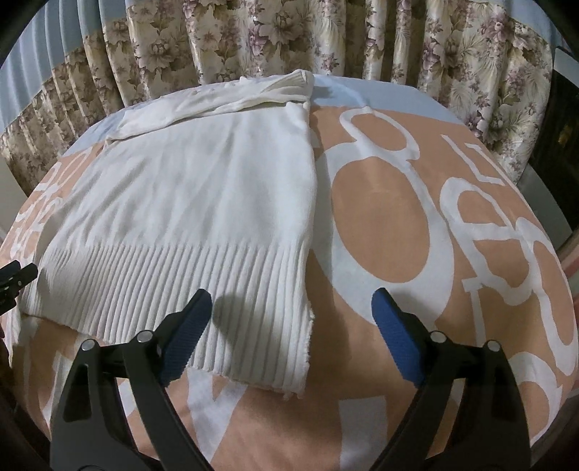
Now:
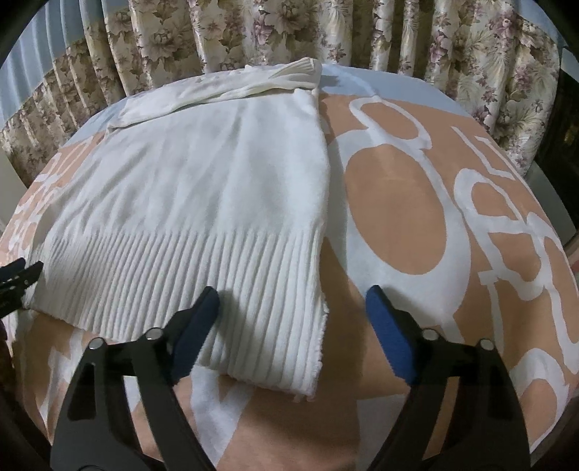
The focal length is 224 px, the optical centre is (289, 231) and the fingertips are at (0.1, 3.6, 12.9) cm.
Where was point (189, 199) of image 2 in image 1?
[185, 214]
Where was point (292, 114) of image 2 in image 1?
[283, 129]
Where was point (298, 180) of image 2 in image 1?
[286, 196]
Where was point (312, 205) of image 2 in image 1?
[299, 220]
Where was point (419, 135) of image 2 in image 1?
[407, 146]
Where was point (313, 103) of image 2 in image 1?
[304, 117]
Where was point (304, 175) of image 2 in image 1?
[293, 191]
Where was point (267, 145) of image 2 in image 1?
[259, 161]
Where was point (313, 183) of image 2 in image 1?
[301, 198]
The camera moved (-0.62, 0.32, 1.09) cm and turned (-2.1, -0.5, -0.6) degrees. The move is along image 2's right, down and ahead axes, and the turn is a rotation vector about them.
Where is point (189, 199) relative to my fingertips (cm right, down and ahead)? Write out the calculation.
Same point in image 1: (185, 214)
Lens distortion: small
With the camera's turn undone = (185, 214) rotated by (2.1, 0.5, 0.6) degrees = (187, 205)
Shift in y = 205 - 199 = 6 px, too small to triangulate
Depth ≈ 15.9 cm
Right of the camera ≈ -7.7 cm
Down from the camera ≈ -2.4 cm
Offset = (right, down, depth) - fingertips = (-7.7, -2.4, 15.9) - (0.1, 3.6, 12.9) = (-7.8, -6.0, 3.0) cm
If I closed now, would that point be between the fingertips? no
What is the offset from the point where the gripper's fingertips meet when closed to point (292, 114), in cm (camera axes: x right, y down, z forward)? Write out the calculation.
Same point in image 1: (283, 129)
Lens distortion: too large to triangulate
Depth ≈ 22.9 cm
Right of the camera ≈ 0.3 cm
Down from the camera ≈ -13.3 cm
Offset = (right, down, depth) - fingertips = (0.3, -13.3, 22.9) - (0.1, 3.6, 12.9) = (0.2, -16.9, 10.0) cm
If I closed now, would that point be between the fingertips? no
